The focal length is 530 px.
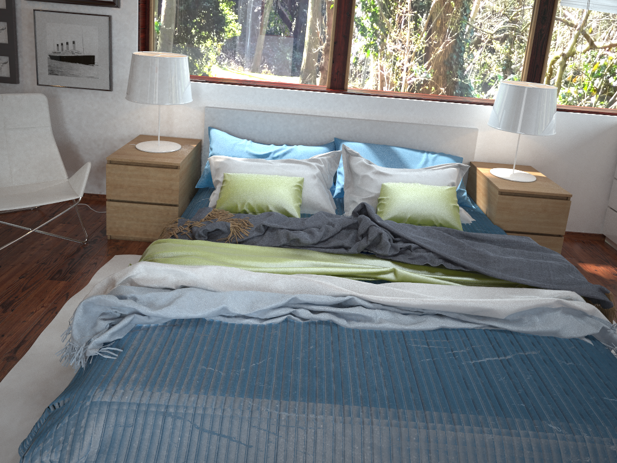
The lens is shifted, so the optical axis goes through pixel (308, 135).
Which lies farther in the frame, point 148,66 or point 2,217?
point 2,217

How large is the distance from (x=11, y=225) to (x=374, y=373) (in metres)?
2.06

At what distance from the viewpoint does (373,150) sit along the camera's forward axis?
11.3ft

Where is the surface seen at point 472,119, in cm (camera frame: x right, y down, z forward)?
(113, -12, 361)

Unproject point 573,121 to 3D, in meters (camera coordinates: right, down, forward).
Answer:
(1.82, -0.10, 3.60)

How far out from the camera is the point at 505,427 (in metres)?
1.52

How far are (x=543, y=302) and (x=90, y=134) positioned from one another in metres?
3.00

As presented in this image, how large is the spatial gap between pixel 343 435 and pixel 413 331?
0.57m

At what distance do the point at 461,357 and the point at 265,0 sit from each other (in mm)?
2581

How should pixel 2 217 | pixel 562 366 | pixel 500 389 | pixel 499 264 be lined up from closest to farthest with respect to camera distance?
pixel 500 389 < pixel 562 366 < pixel 499 264 < pixel 2 217

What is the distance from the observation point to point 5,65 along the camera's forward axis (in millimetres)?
3532

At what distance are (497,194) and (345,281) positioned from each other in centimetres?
137

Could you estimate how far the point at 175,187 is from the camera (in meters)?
3.07

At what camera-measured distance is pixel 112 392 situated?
1.53 meters

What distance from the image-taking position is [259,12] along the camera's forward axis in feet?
11.8

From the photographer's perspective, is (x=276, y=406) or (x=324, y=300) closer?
(x=276, y=406)

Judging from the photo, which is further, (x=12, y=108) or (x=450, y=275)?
(x=12, y=108)

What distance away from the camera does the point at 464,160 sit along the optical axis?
11.9ft

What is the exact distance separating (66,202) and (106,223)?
75 cm

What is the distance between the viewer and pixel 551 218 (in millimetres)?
3090

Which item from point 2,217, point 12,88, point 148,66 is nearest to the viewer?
point 148,66

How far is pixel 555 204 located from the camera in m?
3.07

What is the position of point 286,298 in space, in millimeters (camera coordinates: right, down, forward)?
(-81, 598, 1941)
